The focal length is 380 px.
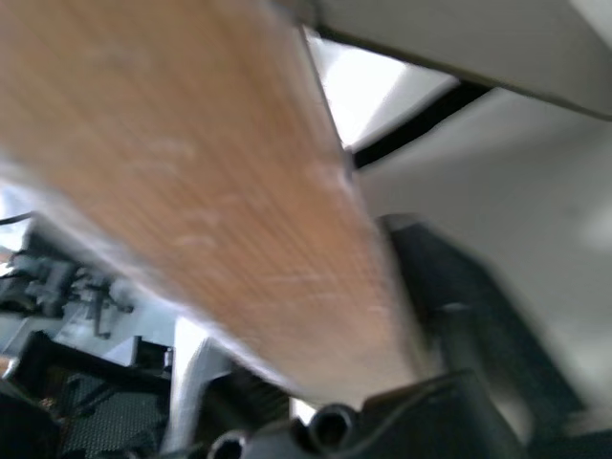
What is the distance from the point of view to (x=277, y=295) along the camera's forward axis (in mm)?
66

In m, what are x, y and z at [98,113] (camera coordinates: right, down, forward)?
(-0.024, -0.013, 0.043)

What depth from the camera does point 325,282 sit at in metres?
0.066

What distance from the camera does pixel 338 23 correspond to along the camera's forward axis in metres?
0.066

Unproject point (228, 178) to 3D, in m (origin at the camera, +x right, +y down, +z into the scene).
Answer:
(-0.009, -0.006, 0.048)

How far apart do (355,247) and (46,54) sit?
46mm

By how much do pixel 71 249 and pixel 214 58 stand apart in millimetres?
31

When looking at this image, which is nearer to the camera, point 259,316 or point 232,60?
point 232,60

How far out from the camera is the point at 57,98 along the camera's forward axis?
42 millimetres

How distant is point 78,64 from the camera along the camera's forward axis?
41 millimetres

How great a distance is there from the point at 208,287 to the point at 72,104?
0.031 metres

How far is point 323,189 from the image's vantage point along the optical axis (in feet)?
0.170

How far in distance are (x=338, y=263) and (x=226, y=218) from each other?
2.1 centimetres

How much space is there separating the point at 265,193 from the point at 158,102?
0.67 inches

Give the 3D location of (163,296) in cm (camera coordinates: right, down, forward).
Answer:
(-2.2, 1.1, 6.0)

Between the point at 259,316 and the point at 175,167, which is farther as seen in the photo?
the point at 259,316

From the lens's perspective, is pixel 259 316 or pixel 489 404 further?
pixel 259 316

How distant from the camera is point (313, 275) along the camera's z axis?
0.064 m

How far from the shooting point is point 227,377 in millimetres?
81

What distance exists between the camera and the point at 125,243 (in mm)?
51
